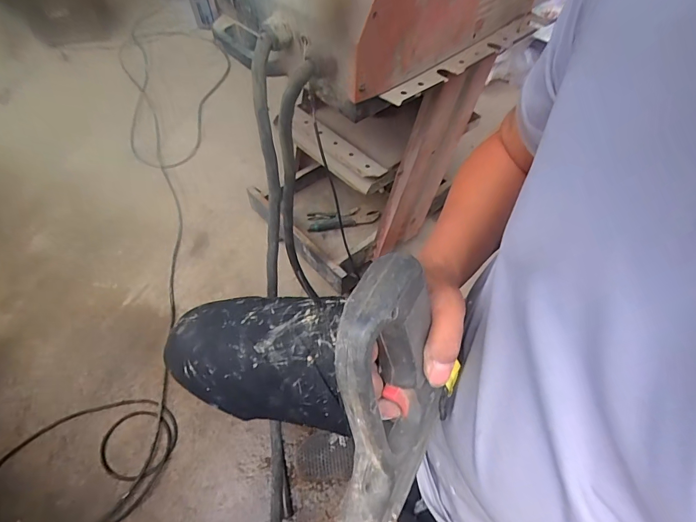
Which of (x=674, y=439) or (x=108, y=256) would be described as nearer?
(x=674, y=439)

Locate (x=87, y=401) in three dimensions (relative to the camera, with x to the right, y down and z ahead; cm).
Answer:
(-68.2, 37.0, 102.5)

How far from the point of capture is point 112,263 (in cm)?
131.8

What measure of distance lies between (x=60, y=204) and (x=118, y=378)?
2.731ft

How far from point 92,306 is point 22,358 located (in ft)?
0.72

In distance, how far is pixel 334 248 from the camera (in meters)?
1.14

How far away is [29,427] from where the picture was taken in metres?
0.98

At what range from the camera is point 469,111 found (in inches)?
35.59

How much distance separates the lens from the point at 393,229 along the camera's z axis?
3.431 feet

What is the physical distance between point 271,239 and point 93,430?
704 millimetres

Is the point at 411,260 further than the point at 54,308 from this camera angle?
No

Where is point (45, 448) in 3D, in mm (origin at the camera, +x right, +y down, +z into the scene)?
(-746, 462, 964)

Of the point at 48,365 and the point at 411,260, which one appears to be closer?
the point at 411,260

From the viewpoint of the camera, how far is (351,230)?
47.24 inches

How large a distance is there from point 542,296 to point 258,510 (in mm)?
870

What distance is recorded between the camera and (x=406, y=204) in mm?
1010

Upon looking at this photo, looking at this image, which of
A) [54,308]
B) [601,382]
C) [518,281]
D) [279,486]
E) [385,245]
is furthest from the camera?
[54,308]

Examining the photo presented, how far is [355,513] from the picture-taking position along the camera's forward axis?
0.27 metres

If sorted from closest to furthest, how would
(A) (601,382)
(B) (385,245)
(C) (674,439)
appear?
(C) (674,439) < (A) (601,382) < (B) (385,245)

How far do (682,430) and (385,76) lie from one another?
543 millimetres

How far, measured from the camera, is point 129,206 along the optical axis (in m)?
1.57

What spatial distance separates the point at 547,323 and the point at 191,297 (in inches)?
44.78

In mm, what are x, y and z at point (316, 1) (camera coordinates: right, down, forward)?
(-43, -354, 533)
